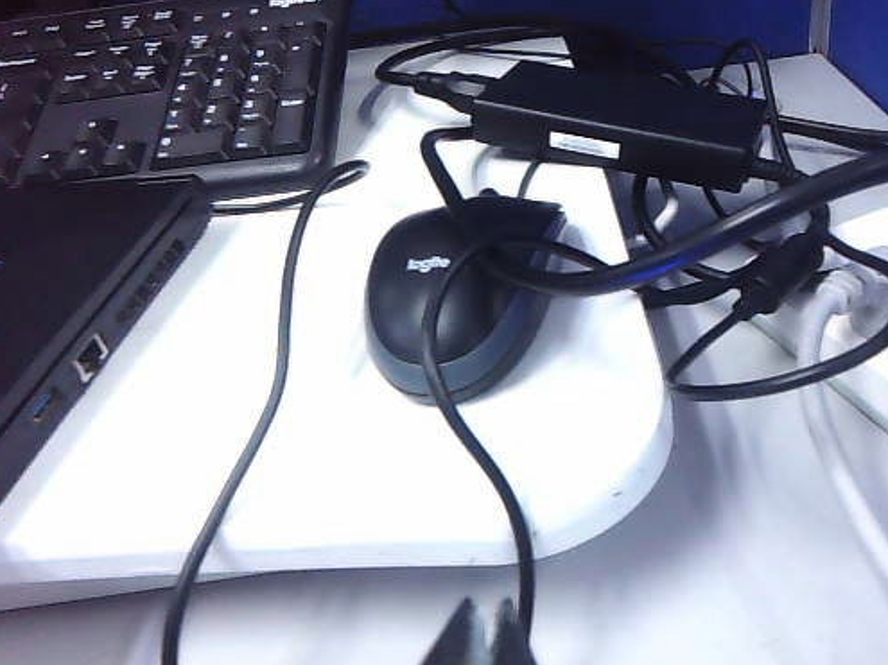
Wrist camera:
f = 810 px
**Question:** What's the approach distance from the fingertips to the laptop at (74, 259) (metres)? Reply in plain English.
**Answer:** For the fingertips to be even with the laptop at (74, 259), the arm must advance 0.196 m.

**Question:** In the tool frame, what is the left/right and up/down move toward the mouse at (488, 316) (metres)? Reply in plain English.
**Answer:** The alignment correction needed for the mouse at (488, 316) in the end effector's frame is 0.016 m to the left and 0.054 m down.

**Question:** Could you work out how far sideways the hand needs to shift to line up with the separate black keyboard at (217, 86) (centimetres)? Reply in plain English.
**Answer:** With respect to the gripper tips, the lateral displacement of the separate black keyboard at (217, 86) is 17.4 cm to the left.

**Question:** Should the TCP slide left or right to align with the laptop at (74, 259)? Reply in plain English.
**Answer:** Aligning the TCP with the laptop at (74, 259) requires a shift to the left.

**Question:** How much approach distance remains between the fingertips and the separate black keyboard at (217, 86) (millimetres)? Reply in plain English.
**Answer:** Looking down the gripper's axis, the fingertips are behind the separate black keyboard at (217, 86) by 346 mm.

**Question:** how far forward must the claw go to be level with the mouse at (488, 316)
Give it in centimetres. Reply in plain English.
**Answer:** The axial distance from the jaws to the mouse at (488, 316) is 14.4 cm.

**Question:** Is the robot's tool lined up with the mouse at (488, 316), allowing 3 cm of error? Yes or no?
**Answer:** no

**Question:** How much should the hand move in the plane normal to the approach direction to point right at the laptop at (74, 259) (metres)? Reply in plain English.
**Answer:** To line the gripper up with the laptop at (74, 259) in its own frame, it should move 0.173 m to the left and 0.065 m down.

